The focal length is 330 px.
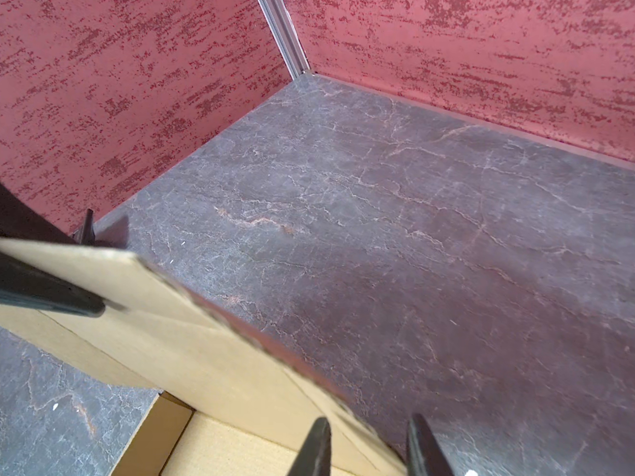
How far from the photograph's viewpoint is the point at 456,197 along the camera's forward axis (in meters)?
0.329

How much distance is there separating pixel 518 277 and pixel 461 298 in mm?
49

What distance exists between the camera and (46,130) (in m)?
0.614

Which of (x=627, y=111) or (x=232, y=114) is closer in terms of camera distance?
(x=627, y=111)

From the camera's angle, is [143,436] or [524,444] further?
[143,436]

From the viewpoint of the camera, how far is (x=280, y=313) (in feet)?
1.095

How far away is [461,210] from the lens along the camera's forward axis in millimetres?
315

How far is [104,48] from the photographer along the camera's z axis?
60.6 cm

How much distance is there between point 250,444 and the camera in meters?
0.246

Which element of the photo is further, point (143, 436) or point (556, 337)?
point (143, 436)

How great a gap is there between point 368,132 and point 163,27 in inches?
16.72

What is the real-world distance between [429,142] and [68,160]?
2.042 ft

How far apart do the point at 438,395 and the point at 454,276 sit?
9.7 cm

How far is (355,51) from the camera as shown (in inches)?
22.40

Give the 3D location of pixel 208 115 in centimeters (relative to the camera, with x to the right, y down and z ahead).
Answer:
(-21.8, -23.6, 72.5)

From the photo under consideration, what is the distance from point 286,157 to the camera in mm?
523

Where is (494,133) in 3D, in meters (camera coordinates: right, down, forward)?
(0.210, -0.116, 0.363)

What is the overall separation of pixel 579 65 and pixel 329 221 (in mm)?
287

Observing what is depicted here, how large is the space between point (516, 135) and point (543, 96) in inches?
1.73

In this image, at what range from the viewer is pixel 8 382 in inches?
17.65

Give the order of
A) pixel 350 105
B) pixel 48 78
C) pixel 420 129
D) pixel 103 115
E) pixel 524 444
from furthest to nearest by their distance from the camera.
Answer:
1. pixel 103 115
2. pixel 48 78
3. pixel 350 105
4. pixel 420 129
5. pixel 524 444

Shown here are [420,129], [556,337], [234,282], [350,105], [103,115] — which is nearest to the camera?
[556,337]

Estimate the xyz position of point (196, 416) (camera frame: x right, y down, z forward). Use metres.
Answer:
(-0.097, 0.138, 0.281)
